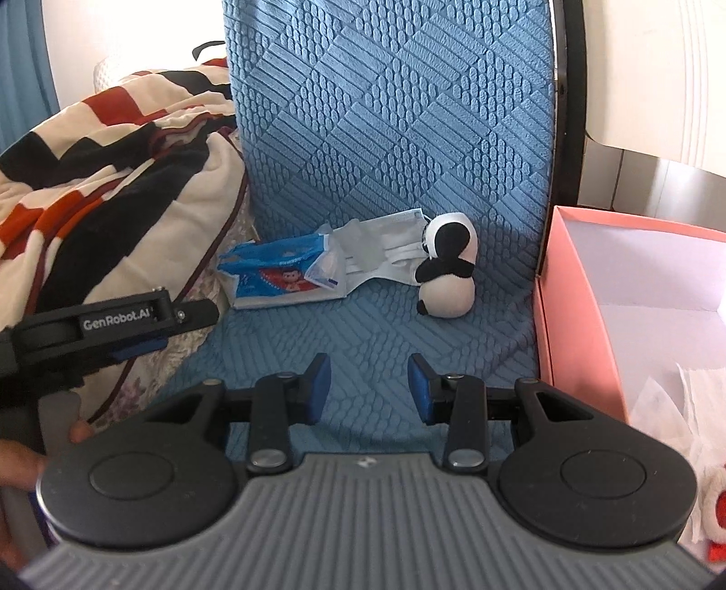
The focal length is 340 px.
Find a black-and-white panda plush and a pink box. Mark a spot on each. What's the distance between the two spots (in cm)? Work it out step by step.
Black-and-white panda plush: pixel (444, 273), depth ≈ 32.4 cm
Pink box: pixel (629, 292), depth ≈ 30.8 cm
Difference across the image ≈ 23.0 cm
Depth difference = 32.4 - 30.8 = 1.6 cm
Straight-line distance = √(difference across the image² + depth difference²) = √(23.0² + 1.6²) = 23.1 cm
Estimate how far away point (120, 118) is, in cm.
44.5
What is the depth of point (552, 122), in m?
0.257
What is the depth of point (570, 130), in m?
0.256
